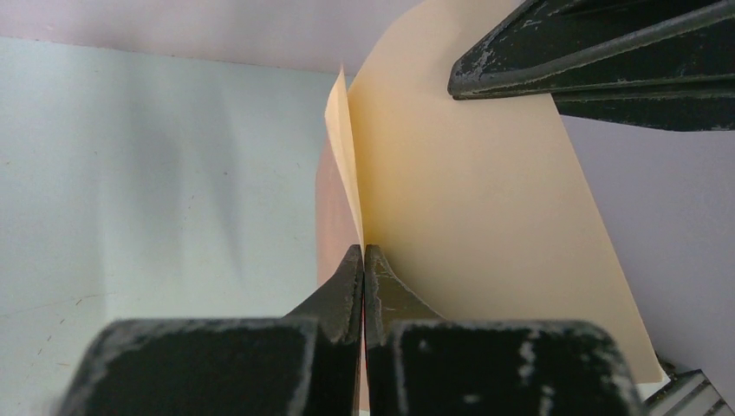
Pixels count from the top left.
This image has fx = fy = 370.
Prompt: Quick one: depth of the spot at pixel column 651, row 19?
Response: 93 mm or so.

Prompt: In this image, is the spot at pixel column 691, row 264 over 320 mm away from the camera? Write 1 for yes and 0 for no.
Response: 1

Prompt: Distance of the spot at pixel column 640, row 129 from the lens?
Response: Close to 655 mm.

Prompt: please estimate depth for the spot at pixel column 469, row 125
Response: It's roughly 123 mm from the lens.

Prompt: Does the spot at pixel column 156, row 115 lie beyond 250 mm of the camera? Write 1 for yes and 0 for no.
Response: 1

Prompt: Along the viewing direction, how far away is the spot at pixel column 302, row 291?
Response: I'd estimate 431 mm.

Prompt: Measure the straight-line distance from the spot at pixel column 156, row 115 to the spot at pixel column 640, row 129.
Response: Straight line: 784 mm.

Prompt: Judge whether the spot at pixel column 551, row 253 lies more than 50 mm away from the camera. Write 1 for yes and 0 for no.
Response: 1

